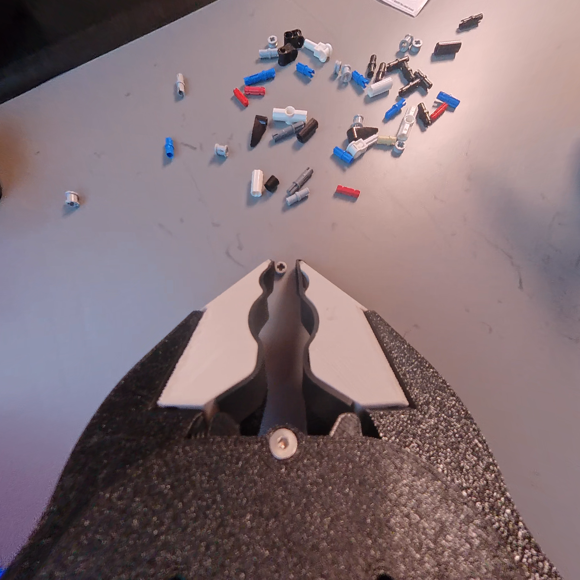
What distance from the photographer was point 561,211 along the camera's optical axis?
154mm

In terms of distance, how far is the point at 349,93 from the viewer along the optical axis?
7.09 inches

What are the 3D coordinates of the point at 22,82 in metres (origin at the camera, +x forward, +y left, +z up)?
(0.194, 0.214, 0.166)

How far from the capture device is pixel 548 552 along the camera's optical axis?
4.66 inches

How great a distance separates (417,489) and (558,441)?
0.491ft

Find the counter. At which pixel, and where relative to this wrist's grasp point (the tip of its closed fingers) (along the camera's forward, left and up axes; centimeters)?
[125,251], offset (0.9, 10.9, 1.1)

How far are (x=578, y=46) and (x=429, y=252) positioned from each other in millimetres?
200

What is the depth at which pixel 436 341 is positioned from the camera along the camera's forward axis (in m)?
0.142

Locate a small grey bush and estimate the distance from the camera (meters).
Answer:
(280, 266), 0.156 meters

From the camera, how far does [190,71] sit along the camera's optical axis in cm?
19.1

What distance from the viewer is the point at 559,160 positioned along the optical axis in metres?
0.161

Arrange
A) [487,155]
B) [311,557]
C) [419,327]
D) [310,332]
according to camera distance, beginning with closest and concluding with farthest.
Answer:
[311,557], [310,332], [419,327], [487,155]

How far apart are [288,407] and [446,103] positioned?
0.752 feet

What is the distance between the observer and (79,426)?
140 mm

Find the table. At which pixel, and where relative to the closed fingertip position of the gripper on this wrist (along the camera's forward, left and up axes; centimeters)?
(471, 251), offset (-0.1, -11.3, 1.0)

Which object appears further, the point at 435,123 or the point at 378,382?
the point at 435,123

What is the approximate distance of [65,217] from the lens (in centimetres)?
16.9

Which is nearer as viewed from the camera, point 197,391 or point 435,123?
point 197,391

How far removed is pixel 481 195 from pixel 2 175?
13.23 inches

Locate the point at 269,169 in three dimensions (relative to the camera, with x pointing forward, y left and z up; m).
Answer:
(0.170, 0.014, 0.085)
